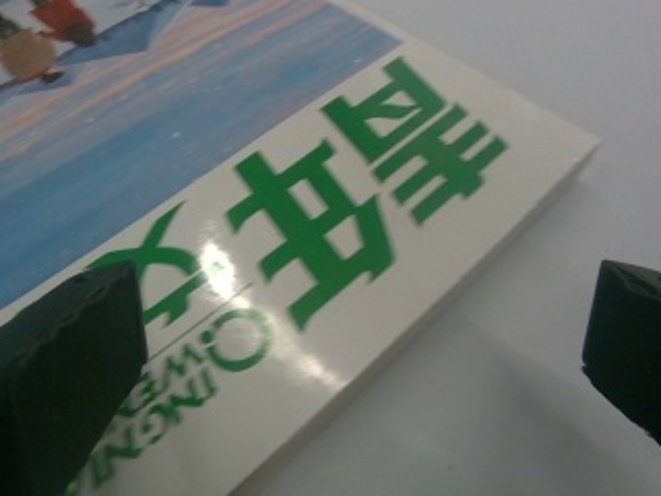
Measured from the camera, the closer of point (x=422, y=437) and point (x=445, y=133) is point (x=422, y=437).
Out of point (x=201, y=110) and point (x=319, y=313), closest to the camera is point (x=319, y=313).
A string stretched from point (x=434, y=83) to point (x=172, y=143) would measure 86 millimeters.
